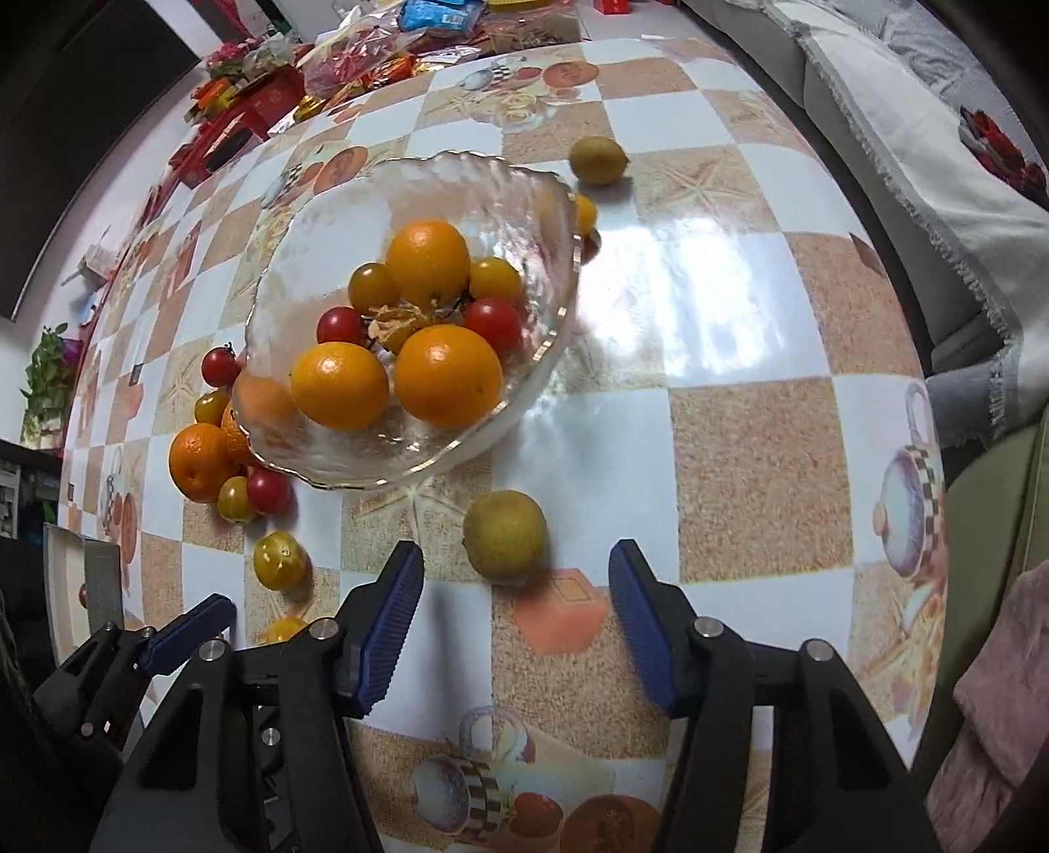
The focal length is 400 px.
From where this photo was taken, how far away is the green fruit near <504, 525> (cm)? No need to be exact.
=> Around 11 cm.
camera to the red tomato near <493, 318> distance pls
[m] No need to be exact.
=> About 0.13 m from the camera.
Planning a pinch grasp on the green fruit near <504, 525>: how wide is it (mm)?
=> Looks like 24 mm.
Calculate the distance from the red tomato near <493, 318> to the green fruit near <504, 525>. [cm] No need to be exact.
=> Straight line: 7 cm.
